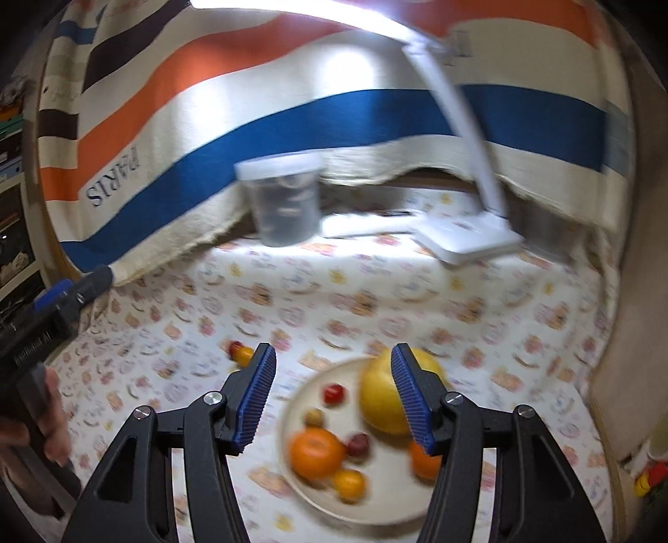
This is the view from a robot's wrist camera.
Input: If I'm looking through this camera, how far away is the point at x=457, y=376?
(1) 172 mm
(2) 103 mm
(3) 287 mm
(4) 480 mm
Output: 3
Input: From where this photo was taken, how far away is the point at x=295, y=175?
(1) 562 mm
(2) 1218 mm
(3) 259 mm
Output: 3
Input: Say the depth of the point at x=456, y=216.
(1) 95 mm
(2) 301 mm
(3) 169 mm
Output: 2
Input: Check whether the distance from the camera to the point at x=540, y=208 is below 380 mm.
(1) No
(2) Yes
Output: 2
Input: Estimate the camera's range to the point at x=506, y=265.
(1) 1728 mm
(2) 464 mm
(3) 240 mm
(4) 895 mm
Output: 3
Input: How much distance separates the camera from the point at x=423, y=138?
(1) 287 mm
(2) 182 mm
Output: 1
Input: Is the separation between the point at x=359, y=160 and the camera under 100 mm?
(1) No
(2) Yes
Output: 1
